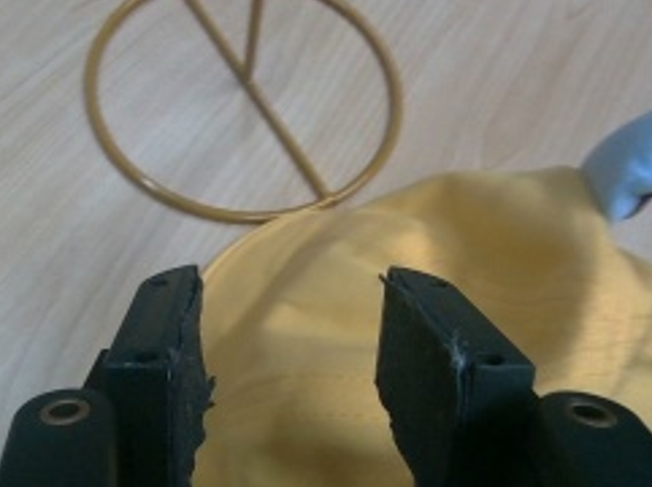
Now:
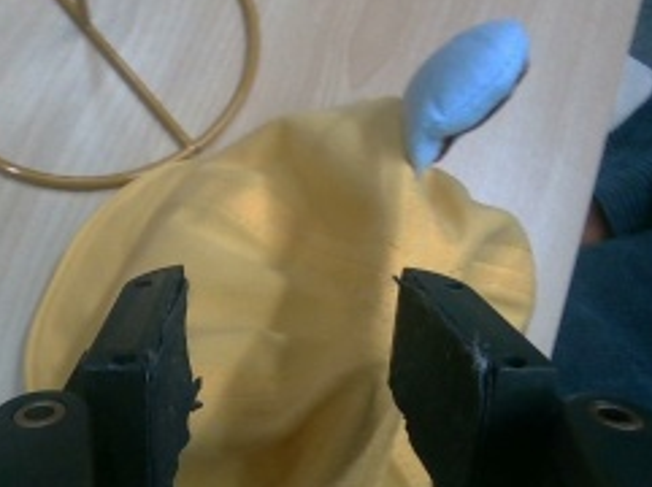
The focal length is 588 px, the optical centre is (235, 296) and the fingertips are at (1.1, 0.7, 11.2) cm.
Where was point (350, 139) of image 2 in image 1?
[531, 193]
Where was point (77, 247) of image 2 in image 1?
[215, 270]
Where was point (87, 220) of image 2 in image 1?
[226, 248]
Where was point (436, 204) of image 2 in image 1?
[627, 257]
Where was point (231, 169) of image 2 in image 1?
[386, 214]
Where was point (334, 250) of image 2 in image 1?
[496, 294]
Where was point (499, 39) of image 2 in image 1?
out of view
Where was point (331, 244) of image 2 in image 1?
[493, 289]
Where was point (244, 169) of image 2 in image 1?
[401, 215]
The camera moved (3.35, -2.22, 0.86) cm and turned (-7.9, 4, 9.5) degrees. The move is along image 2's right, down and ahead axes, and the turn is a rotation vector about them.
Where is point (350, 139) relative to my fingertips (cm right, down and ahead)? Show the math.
In image 1: (531, 193)
Lens distortion: small
Without the rotation = (531, 193) rotated by (7.9, -4, -9.5) degrees = (464, 67)
Disparity in x = 464 - 350 = 114 px
Pixels from centre = 464 - 235 = 229 px
Depth = (focal length * move right - pixels from centre * move ahead) / disparity = (588 * 3.35 - 229 * 0.86) / 114 = (1969.8 - 196.94) / 114 = 1772.86 / 114 = 15.6 cm
Right of the camera = (x - centre x) * depth / focal length = (350 - 235) * 15.6 / 588 = 3.1 cm
Down from the camera = (y - centre y) * depth / focal length = (139 - 296) * 15.6 / 588 = -4.2 cm
Offset = (right, down, depth) - fingertips = (3.1, -4.2, 15.6) - (1.1, 0.7, 11.2) = (2.0, -4.9, 4.4) cm
Between the fingers? no
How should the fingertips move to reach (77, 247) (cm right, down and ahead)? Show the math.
In image 1: (215, 270)
Lens distortion: small
Without the rotation = (215, 270) rotated by (7.9, -4, -9.5) degrees = (162, 195)
Disparity in x = 162 - 77 = 85 px
Pixels from centre = 162 - 235 = -73 px
Depth = (focal length * move right - pixels from centre * move ahead) / disparity = (588 * 3.35 - (-73) * 0.86) / 85 = (1969.8 - (-62.78)) / 85 = 2032.58 / 85 = 23.9 cm
Right of the camera = (x - centre x) * depth / focal length = (77 - 235) * 23.9 / 588 = -6.4 cm
Down from the camera = (y - centre y) * depth / focal length = (247 - 296) * 23.9 / 588 = -2.0 cm
Offset = (right, down, depth) - fingertips = (-6.4, -2.0, 23.9) - (1.1, 0.7, 11.2) = (-7.5, -2.7, 12.7) cm
Between the fingers? no
